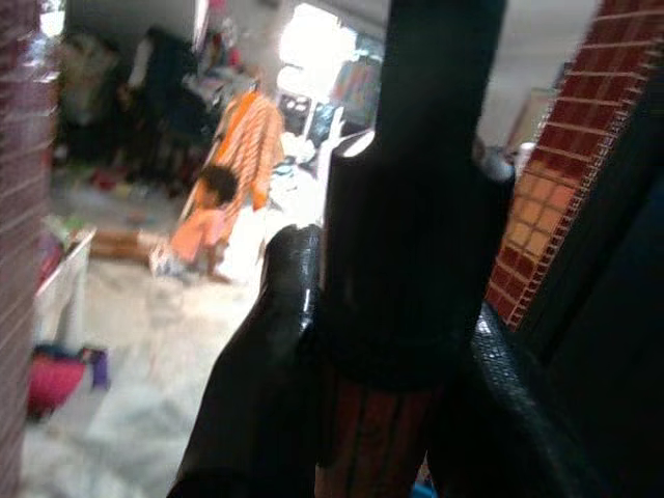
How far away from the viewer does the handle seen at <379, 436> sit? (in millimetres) 66 mm
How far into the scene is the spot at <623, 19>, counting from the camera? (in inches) 29.5 in
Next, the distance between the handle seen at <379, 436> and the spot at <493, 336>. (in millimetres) 23 mm
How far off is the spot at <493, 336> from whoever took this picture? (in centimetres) 6.4 cm
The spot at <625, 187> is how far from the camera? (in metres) 0.754 m
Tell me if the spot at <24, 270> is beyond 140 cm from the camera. no
